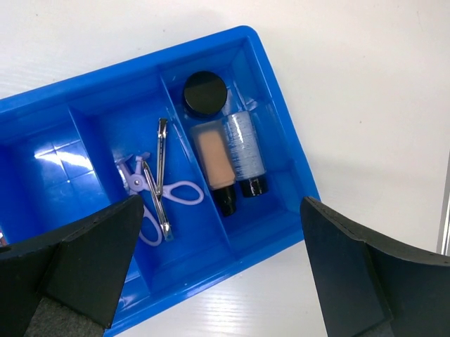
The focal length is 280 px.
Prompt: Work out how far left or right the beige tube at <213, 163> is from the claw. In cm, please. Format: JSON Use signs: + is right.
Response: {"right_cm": -1.3}

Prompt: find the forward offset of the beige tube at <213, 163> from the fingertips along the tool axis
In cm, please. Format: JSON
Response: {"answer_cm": 10.3}

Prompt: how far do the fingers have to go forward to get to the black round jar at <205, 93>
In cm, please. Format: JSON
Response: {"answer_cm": 15.6}

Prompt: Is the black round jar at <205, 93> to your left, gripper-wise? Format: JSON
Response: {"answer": true}

